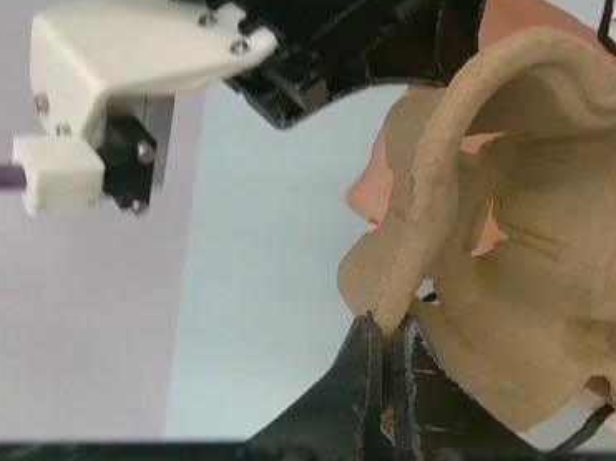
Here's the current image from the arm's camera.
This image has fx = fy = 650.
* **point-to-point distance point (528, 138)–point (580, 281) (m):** 0.05
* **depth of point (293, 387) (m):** 0.66
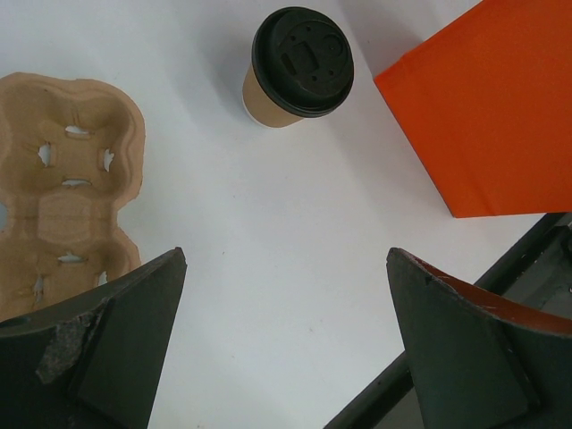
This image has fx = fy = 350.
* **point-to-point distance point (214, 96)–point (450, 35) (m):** 0.23
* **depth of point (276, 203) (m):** 0.36
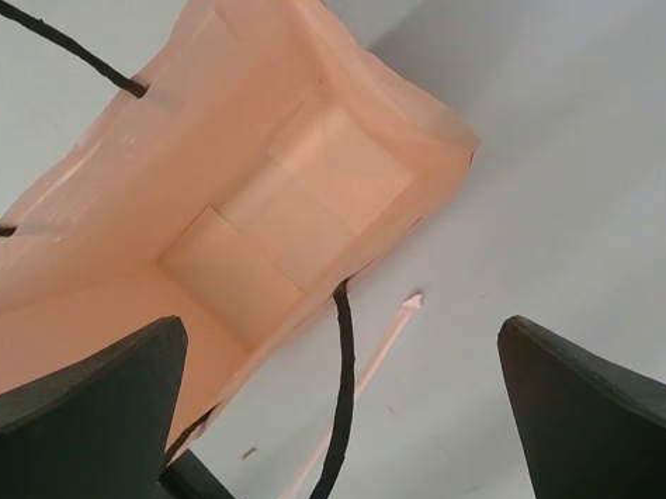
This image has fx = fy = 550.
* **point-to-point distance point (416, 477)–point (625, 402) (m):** 0.44
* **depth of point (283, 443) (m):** 0.48
